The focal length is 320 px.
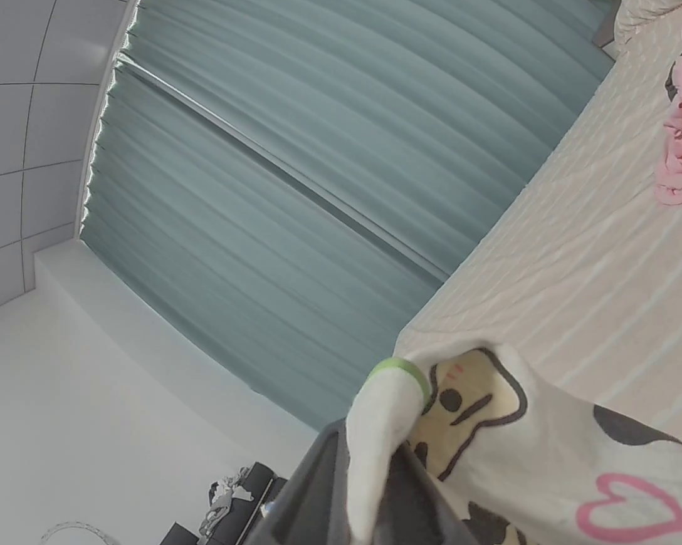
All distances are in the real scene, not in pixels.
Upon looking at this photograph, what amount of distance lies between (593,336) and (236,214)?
182.6 centimetres

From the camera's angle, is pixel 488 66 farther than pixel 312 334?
No

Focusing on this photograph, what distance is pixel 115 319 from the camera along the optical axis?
85.40 inches

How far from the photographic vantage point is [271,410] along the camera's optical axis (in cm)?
234.1

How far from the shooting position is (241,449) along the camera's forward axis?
2010mm

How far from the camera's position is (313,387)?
221.8 cm

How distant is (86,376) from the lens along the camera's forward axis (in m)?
2.017

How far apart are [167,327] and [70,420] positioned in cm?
100.3

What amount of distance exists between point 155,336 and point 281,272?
122.0 centimetres

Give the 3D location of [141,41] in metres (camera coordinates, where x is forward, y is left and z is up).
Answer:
(1.612, 1.319, 1.486)

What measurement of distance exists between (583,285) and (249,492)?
214.5 centimetres

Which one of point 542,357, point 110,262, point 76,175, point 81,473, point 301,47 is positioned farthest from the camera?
point 110,262

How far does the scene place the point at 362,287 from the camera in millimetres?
1818

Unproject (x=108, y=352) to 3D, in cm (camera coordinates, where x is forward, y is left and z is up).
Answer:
(209.4, 173.8, -61.2)

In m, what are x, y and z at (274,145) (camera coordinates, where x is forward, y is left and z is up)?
(1.630, 0.358, 0.673)

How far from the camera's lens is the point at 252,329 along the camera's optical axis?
217.6 centimetres

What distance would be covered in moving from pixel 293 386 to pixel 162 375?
3.087 feet

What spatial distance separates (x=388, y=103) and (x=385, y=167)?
12.16 inches

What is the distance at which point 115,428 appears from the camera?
74.70 inches

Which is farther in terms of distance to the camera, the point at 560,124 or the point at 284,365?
the point at 284,365

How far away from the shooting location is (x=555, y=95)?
46.09 inches

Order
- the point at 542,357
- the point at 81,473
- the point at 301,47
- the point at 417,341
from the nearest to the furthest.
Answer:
the point at 542,357
the point at 417,341
the point at 301,47
the point at 81,473

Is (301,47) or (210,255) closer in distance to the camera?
(301,47)
